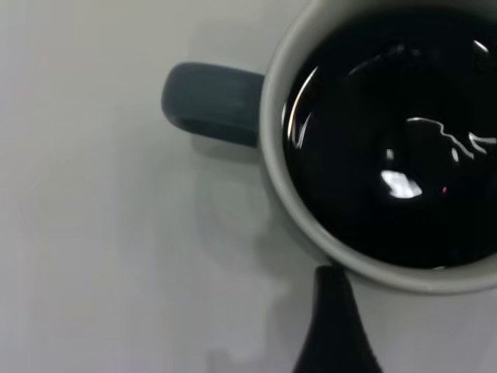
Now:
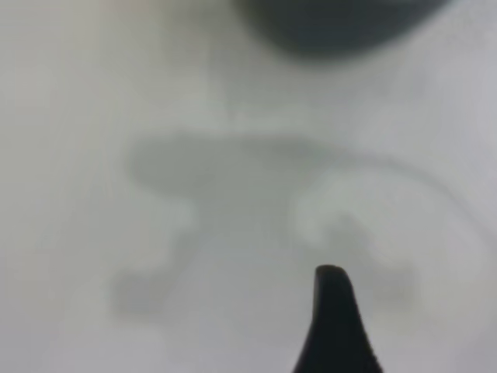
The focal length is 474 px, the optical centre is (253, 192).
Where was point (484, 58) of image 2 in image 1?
out of view
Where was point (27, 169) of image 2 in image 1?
[140, 359]
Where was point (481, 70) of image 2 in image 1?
out of view
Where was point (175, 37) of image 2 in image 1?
[253, 175]
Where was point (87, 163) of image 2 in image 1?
[197, 337]
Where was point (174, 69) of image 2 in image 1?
[261, 208]
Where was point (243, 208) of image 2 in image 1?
[388, 348]
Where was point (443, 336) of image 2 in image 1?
out of view
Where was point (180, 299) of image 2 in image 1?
out of view
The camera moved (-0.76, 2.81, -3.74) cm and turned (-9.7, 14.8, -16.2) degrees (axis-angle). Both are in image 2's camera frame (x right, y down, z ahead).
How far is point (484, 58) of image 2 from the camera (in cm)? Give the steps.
In image 1: out of view, so can't triangulate
Estimated depth ≈ 25.4 cm
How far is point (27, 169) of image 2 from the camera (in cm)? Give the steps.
In image 1: (140, 359)
Lens distortion: small
Without the rotation = (140, 359) rotated by (9.7, -14.8, 16.2) degrees = (-28, 229)
Disparity in y = 229 - 169 = 60 px
Pixels from centre = 229 - 192 = 37 px
Depth = (focal length × move down - pixels from centre × move ahead) / disparity = (474 × 2.81 - 37 × (-3.74)) / 60 = (1331.94 - (-138.38)) / 60 = 1470.32 / 60 = 24.5 cm
